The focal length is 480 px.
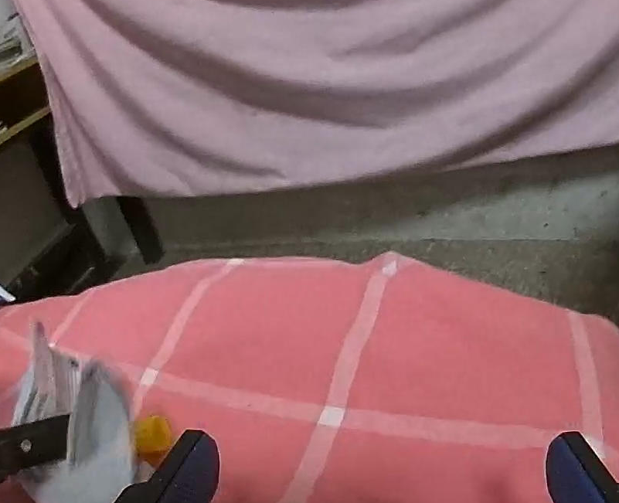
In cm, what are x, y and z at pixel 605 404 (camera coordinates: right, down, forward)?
(11.9, 6.0, 15.8)

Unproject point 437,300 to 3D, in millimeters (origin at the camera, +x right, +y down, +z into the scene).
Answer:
(61, 23, 221)

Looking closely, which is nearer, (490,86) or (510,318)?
(510,318)

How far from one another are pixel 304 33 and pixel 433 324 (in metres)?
0.790

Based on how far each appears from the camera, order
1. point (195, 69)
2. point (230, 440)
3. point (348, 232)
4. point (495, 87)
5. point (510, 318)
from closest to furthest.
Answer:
point (230, 440) < point (510, 318) < point (495, 87) < point (195, 69) < point (348, 232)

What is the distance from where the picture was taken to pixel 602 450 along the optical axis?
0.454 ft

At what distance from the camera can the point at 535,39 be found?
0.713 meters

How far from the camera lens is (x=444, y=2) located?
73.8 centimetres

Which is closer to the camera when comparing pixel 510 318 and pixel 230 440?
pixel 230 440

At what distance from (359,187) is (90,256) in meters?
0.972

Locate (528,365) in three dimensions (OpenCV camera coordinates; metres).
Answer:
(0.091, 0.047, 0.180)

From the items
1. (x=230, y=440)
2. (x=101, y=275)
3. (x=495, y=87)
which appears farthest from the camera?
(x=101, y=275)

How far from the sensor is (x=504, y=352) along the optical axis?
18.7cm

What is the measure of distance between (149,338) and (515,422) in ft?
0.643

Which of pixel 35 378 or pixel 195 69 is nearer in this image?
pixel 35 378

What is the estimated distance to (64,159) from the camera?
41.59 inches

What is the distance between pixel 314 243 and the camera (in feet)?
4.032

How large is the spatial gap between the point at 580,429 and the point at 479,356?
54mm

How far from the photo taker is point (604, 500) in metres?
0.066

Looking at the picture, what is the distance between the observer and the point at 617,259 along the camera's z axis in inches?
35.17

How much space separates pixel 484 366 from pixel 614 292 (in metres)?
0.843

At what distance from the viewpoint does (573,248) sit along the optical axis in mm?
960

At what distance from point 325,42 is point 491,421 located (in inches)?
32.69
